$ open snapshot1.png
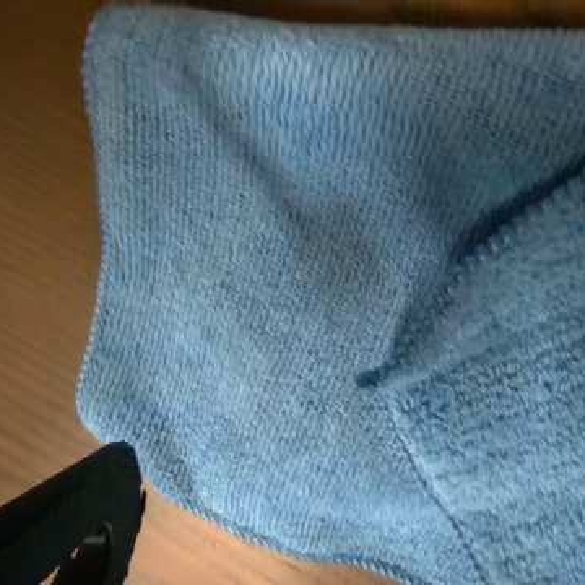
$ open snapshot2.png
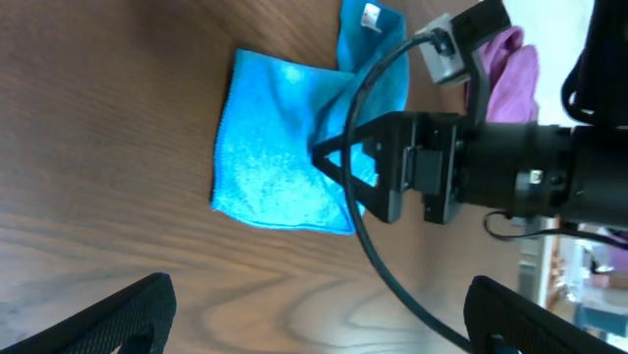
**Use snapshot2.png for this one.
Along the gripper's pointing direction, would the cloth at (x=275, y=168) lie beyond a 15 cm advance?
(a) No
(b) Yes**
(b)

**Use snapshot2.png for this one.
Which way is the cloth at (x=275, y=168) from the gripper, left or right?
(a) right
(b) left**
(b)

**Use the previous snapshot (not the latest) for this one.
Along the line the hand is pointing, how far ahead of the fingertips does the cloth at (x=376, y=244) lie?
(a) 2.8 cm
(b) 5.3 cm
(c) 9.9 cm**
(b)

